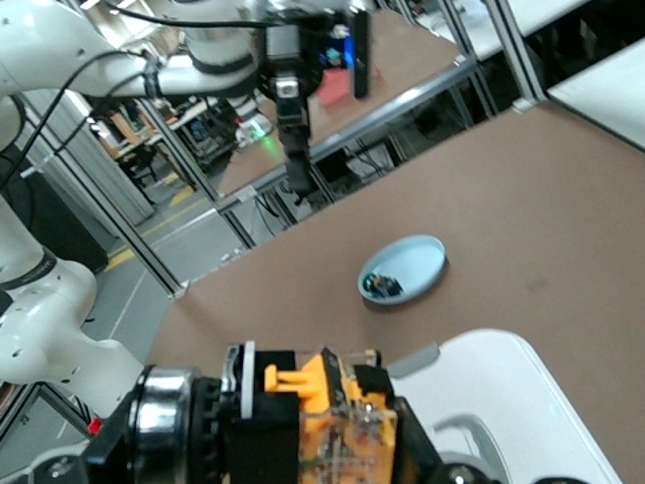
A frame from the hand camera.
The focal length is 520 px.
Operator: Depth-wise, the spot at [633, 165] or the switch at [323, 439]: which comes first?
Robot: switch at [323, 439]
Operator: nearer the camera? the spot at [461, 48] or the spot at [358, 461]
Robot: spot at [358, 461]
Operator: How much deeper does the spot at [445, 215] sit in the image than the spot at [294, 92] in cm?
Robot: 54.9
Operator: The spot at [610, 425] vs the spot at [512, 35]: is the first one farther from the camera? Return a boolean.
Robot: False
